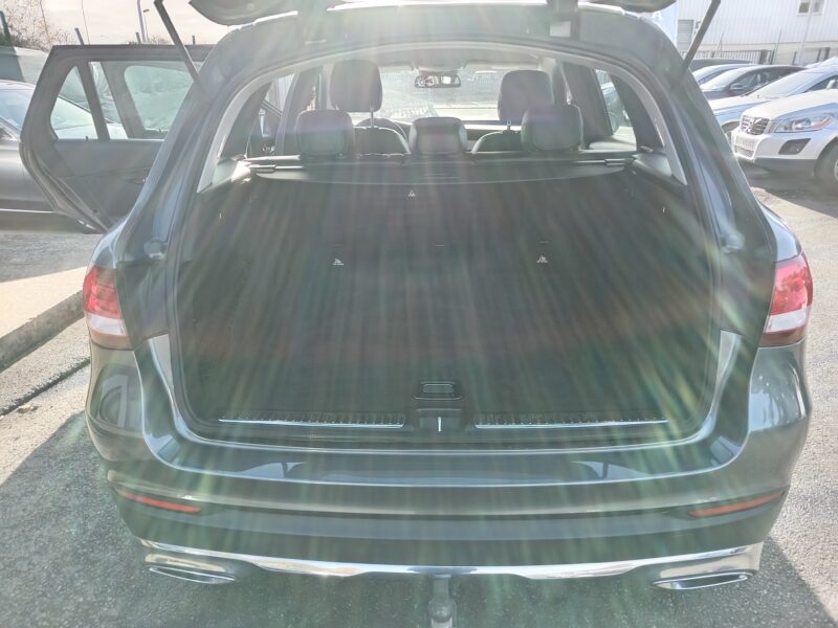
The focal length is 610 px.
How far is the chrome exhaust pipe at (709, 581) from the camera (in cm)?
147.4
